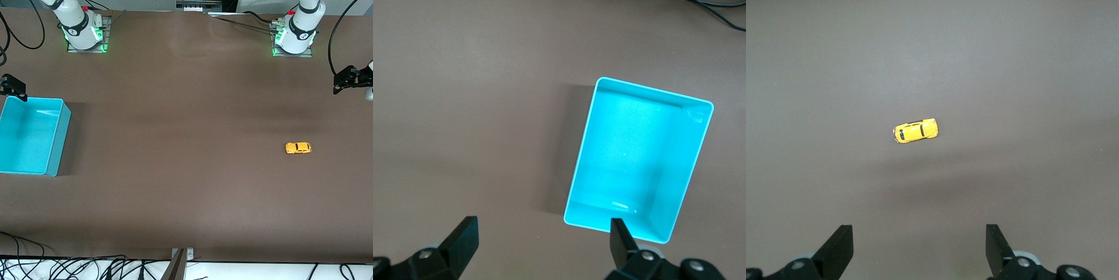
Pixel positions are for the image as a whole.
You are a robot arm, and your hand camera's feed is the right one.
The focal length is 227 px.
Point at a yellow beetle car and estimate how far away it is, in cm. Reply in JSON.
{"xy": [915, 130], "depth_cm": 54.5}
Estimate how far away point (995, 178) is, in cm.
60.0
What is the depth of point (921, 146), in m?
0.58
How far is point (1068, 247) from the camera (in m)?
0.64
